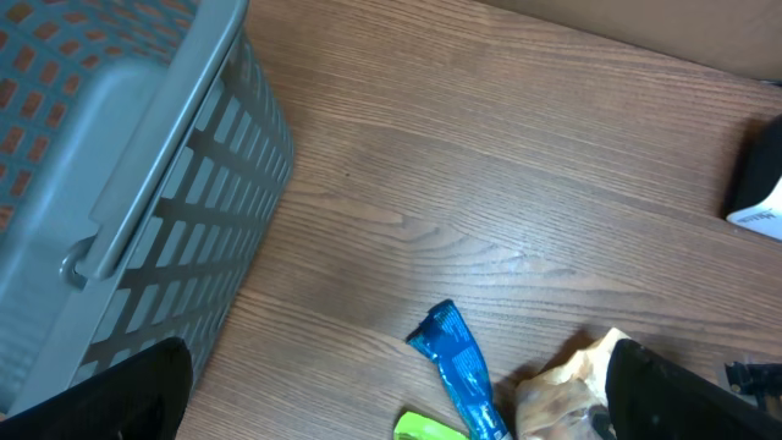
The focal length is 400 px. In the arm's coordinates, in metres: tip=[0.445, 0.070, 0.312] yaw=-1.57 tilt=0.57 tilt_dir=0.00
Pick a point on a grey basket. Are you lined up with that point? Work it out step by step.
Grey basket: at (148, 148)
Spot straight below the gripper: (390, 290)
Offset right in the image ≈ -0.089 m
Offset up in the image ≈ 0.064 m
Image right, in the arm's axes = (cos(yaw), sin(yaw)) = (cos(-1.57), sin(-1.57)) = (0.001, -1.000)
Image up, in the arm's axes = (-sin(yaw), cos(yaw)) = (1.000, 0.001)
Move = offset right × image right + offset up × image up = -0.089 × (0.001, -1.000) + 0.064 × (1.000, 0.001) = (0.064, 0.089) m
New position = tip + move = (0.445, 0.070) + (0.064, 0.089) = (0.509, 0.159) m
Length of the move = √(0.064² + 0.089²) = 0.110 m
Lined up (within 0.02 m)? 0.110 ≥ 0.02, so no
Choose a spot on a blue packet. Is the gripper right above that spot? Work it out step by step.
Blue packet: at (441, 337)
Spot straight below the gripper: (390, 290)
Offset right in the image ≈ 0.050 m
Offset up in the image ≈ -0.044 m
Image right, in the arm's axes = (cos(yaw), sin(yaw)) = (cos(-1.57), sin(-1.57)) = (0.001, -1.000)
Image up, in the arm's axes = (-sin(yaw), cos(yaw)) = (1.000, 0.001)
Move = offset right × image right + offset up × image up = 0.050 × (0.001, -1.000) + (-0.044) × (1.000, 0.001) = (-0.044, -0.050) m
New position = tip + move = (0.445, 0.070) + (-0.044, -0.050) = (0.401, 0.020) m
Length of the move = √((-0.044)² + (-0.050)²) = 0.067 m
Lined up (within 0.02 m)? 0.067 ≥ 0.02, so no
